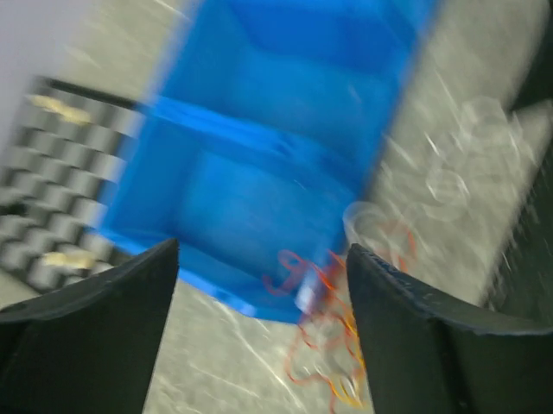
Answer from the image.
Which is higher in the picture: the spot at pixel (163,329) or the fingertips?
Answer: The fingertips.
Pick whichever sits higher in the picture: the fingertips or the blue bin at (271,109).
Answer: The blue bin at (271,109).
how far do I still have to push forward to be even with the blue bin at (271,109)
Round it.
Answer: 30 centimetres forward.
